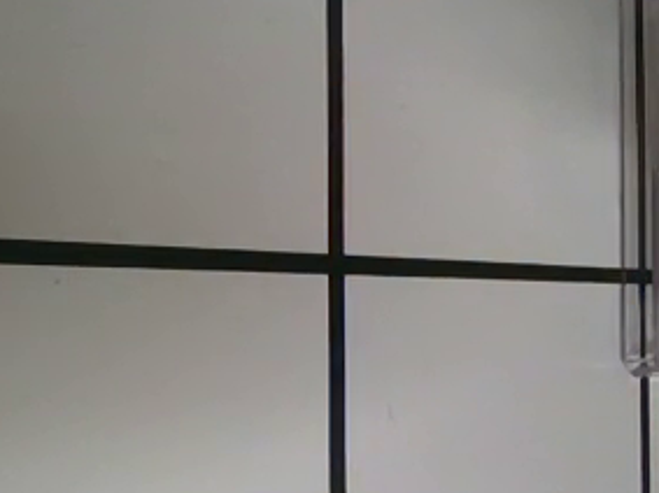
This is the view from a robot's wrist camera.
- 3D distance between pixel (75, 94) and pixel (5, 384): 4.8cm
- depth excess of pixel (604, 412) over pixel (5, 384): 8.3cm
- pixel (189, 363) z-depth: 16.2cm
